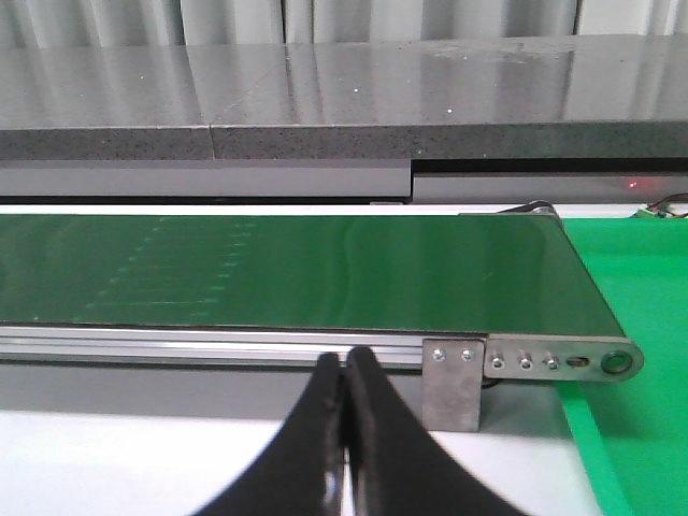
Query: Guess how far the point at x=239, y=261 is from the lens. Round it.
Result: 37 centimeters
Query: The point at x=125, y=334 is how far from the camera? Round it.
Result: 32 centimeters
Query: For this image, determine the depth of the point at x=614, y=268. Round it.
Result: 46 centimeters
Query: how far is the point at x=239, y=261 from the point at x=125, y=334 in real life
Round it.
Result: 9 centimeters
